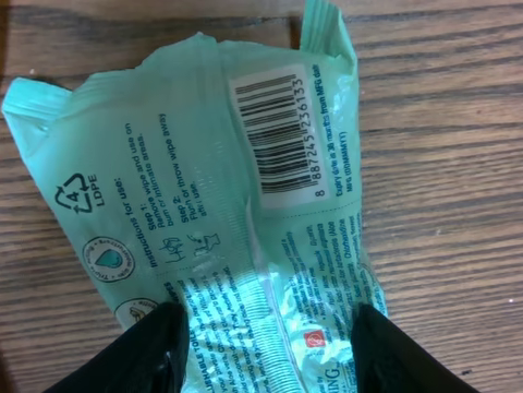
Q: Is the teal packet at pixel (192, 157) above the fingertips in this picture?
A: Yes.
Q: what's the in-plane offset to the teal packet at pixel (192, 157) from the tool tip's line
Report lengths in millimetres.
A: Adjust 15 mm to the left and 46 mm up.
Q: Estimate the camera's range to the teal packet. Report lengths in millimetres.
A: It's about 78 mm away.
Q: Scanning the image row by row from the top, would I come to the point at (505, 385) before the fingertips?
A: No.
